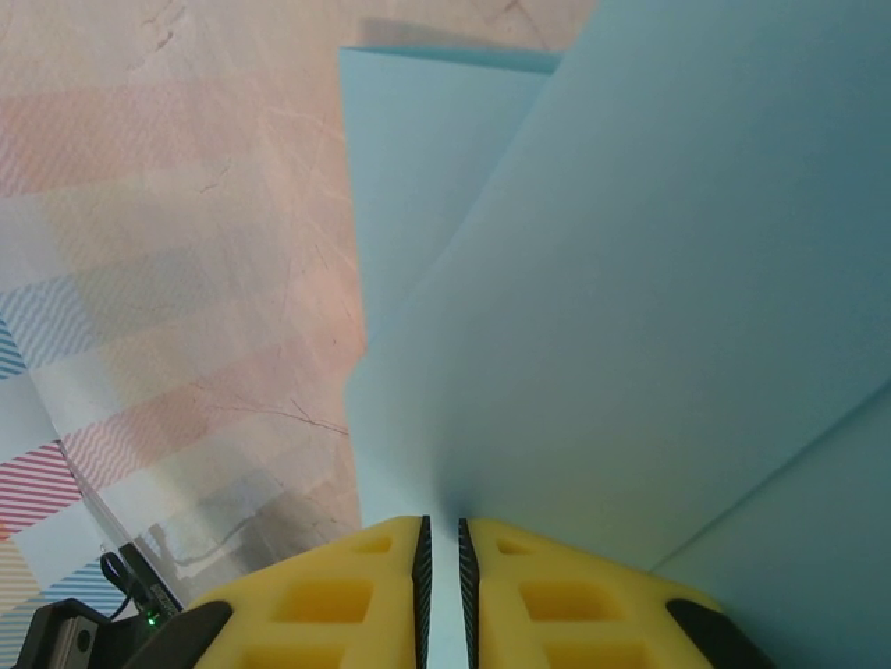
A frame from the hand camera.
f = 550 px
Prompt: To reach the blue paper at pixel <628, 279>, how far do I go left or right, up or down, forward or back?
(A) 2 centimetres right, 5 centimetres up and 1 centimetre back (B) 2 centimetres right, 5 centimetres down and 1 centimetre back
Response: (A)

